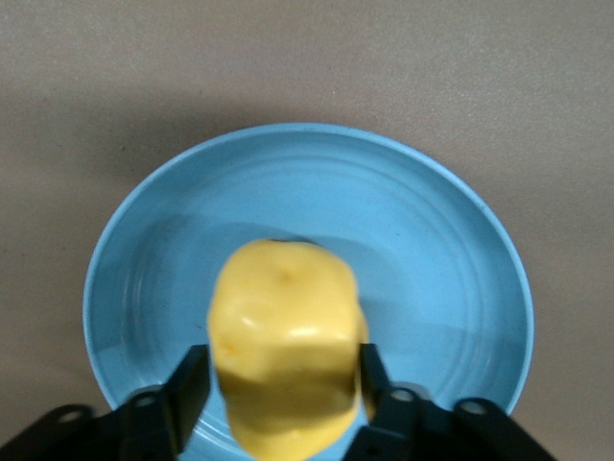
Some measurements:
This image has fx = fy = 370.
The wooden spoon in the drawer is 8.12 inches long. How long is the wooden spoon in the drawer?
The wooden spoon is 8.12 inches long.
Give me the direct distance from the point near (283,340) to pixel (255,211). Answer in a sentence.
The vector from the point near (283,340) to pixel (255,211) has a length of 5.8 centimeters.
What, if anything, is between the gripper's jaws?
A smooth, rounded yellow object.
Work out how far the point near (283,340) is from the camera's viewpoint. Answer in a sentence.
The camera sees the point near (283,340) at a depth of 13.6 centimeters.
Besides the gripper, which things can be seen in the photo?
A blue plate, a shiny yellow object and a plain surface.
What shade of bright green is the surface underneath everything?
It's not green; it's greyish-brown.
